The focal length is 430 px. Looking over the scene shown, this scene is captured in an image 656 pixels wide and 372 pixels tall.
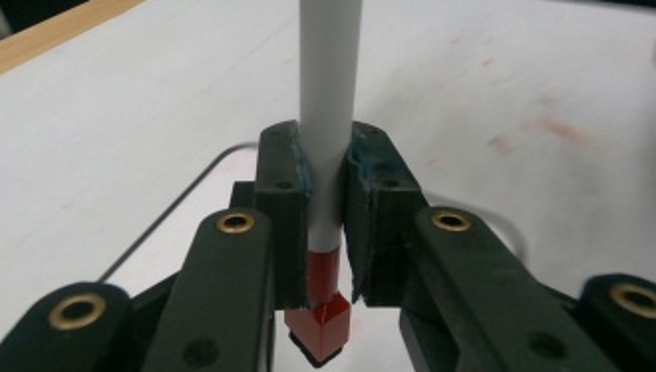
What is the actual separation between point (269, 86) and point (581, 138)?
0.664ft

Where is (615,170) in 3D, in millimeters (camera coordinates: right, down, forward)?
(160, -9, 253)

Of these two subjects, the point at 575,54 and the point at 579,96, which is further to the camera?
the point at 575,54

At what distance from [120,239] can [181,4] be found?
0.29 m

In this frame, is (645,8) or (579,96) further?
(645,8)

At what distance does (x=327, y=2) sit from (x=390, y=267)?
0.155 feet

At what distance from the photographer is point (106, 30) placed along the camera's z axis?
1.190 ft

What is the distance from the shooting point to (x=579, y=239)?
213 millimetres

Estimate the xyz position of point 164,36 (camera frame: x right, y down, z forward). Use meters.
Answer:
(-0.139, -0.127, 0.356)

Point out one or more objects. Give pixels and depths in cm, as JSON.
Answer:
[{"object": "board", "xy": [76, 148], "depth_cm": 24.7}]

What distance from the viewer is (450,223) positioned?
0.07m

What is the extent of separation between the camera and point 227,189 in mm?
221

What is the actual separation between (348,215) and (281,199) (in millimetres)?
23

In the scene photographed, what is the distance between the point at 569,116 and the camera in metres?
0.29

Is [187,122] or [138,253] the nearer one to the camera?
[138,253]

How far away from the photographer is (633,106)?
0.30 m

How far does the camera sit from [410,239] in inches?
3.02

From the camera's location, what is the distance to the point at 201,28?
37.1 cm
